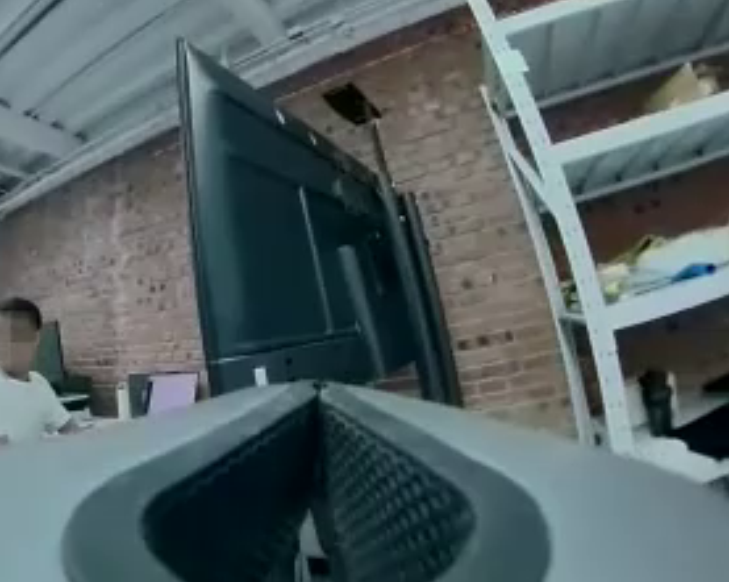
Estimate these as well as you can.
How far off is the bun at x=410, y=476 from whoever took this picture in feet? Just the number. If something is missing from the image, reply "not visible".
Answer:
not visible
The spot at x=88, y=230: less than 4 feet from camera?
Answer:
no
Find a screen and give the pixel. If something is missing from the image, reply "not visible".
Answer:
x=259, y=219
